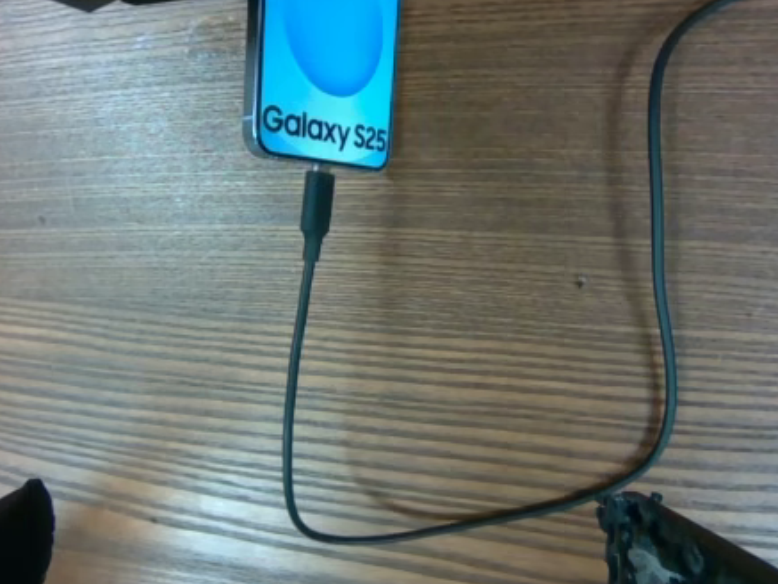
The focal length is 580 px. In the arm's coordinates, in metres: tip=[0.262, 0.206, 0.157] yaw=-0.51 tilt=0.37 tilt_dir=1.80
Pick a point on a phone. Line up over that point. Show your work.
Phone: at (323, 29)
Going straight down, the gripper lands at: (428, 325)
Gap right in the picture ≈ -0.038 m
Gap up in the picture ≈ 0.114 m
Picture right, in the arm's axes = (cos(yaw), sin(yaw)) = (cos(-0.51), sin(-0.51)) = (0.873, -0.488)
Picture up, in the arm's axes = (-sin(yaw), cos(yaw)) = (0.488, 0.873)
Move = gap right × picture right + gap up × picture up = -0.038 × (0.873, -0.488) + 0.114 × (0.488, 0.873) = (0.022, 0.118) m
Goal = tip + move = (0.262, 0.206) + (0.022, 0.118) = (0.284, 0.324) m
Length of the move = √(0.022² + 0.118²) = 0.120 m
Lined up before the move (within 0.02 m)? 0.120 ≥ 0.02, so no
